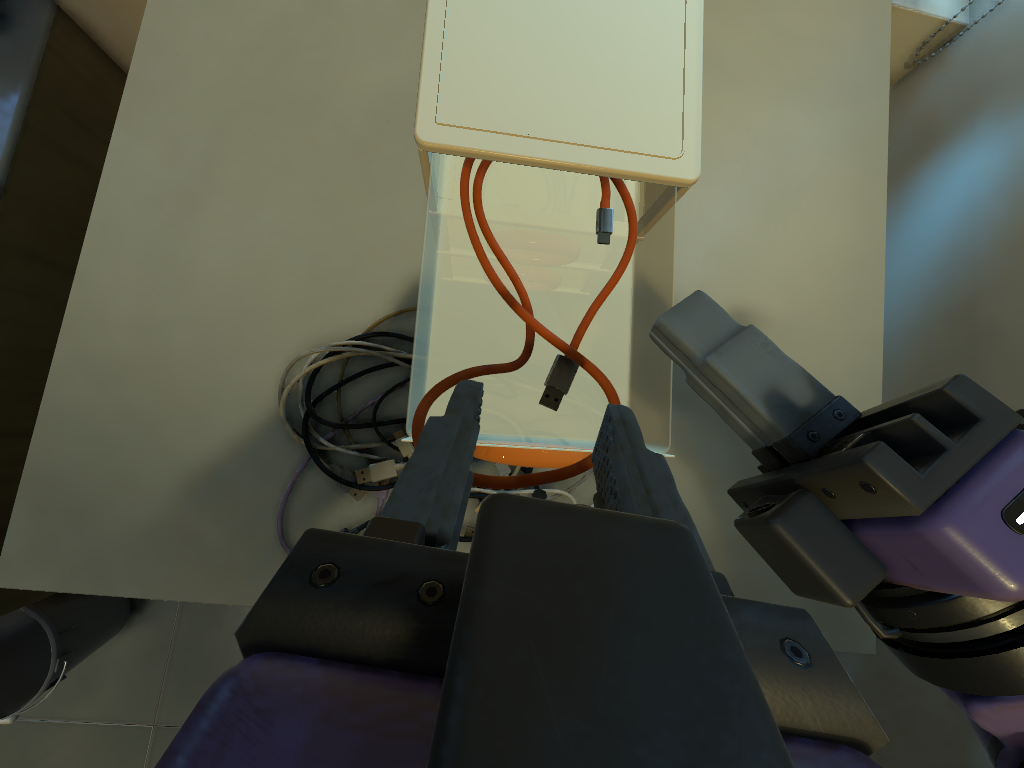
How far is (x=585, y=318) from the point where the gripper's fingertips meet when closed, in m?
0.107

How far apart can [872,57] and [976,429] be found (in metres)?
0.602

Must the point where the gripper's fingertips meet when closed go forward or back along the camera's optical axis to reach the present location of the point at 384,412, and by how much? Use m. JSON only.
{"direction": "forward", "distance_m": 0.193}

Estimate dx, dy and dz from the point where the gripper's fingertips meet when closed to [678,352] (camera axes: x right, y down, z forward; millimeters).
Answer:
(69, -31, 25)

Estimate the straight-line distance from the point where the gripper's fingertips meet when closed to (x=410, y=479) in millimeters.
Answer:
72

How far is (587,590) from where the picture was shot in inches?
1.69

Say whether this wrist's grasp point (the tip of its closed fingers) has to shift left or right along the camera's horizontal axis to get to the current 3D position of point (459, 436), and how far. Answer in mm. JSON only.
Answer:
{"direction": "left", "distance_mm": 28}

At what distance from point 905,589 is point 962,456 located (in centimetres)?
5.2

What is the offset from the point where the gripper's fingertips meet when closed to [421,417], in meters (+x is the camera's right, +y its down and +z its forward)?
(-0.055, 0.001, 0.023)

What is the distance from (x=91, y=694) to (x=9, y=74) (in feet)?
4.352

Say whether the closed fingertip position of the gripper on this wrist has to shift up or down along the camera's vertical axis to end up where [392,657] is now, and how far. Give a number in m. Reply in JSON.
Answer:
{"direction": "down", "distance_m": 0.023}

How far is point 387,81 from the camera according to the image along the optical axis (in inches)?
14.97

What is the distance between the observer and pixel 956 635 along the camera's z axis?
121 millimetres

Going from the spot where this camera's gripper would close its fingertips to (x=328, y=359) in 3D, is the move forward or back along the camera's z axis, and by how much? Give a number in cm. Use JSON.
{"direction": "forward", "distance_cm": 17.7}

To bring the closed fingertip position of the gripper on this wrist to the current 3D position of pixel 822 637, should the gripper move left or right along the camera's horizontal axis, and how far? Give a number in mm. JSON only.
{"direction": "right", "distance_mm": 42}

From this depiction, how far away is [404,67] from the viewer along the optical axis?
38.4 cm

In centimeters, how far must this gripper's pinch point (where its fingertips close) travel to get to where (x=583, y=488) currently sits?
23.2

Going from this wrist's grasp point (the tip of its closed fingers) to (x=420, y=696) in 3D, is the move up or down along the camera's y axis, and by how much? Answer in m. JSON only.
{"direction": "down", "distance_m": 0.026}

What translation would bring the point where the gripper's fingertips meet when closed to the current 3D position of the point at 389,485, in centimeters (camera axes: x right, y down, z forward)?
(-11.9, 7.4, 17.5)

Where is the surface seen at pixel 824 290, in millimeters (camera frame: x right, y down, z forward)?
(344, -103, 416)
